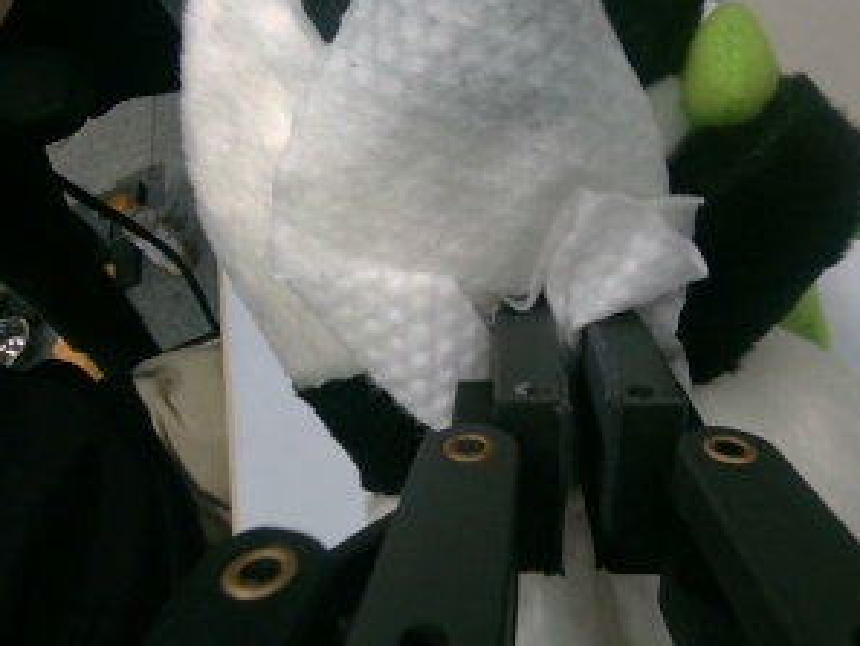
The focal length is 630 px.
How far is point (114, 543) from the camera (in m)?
0.322
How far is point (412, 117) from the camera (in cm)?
9.0
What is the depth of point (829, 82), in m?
0.261
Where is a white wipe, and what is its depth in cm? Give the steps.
Location: (473, 111)
Edge pixels: (277, 266), (626, 66)
Size in the image = sqrt((626 - 277)^2 + (266 - 66)^2) = 402 px
Physical size ≈ 6.3 cm
Depth = focal length * physical size / size in the image = 630 * 6.3 / 402 = 9.9 cm
